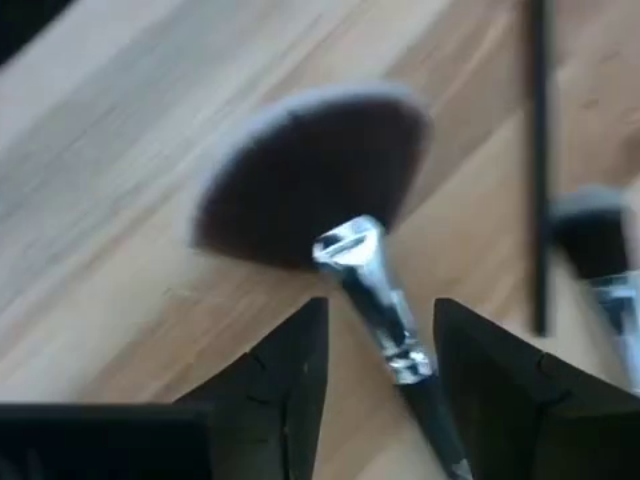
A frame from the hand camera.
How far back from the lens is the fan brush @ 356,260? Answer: 118 millimetres.
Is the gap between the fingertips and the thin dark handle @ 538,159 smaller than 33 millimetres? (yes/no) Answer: No.
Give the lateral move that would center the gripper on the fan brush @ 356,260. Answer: Left by 7 millimetres.
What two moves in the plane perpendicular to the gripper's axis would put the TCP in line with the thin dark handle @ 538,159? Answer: Right by 49 millimetres; up by 35 millimetres.
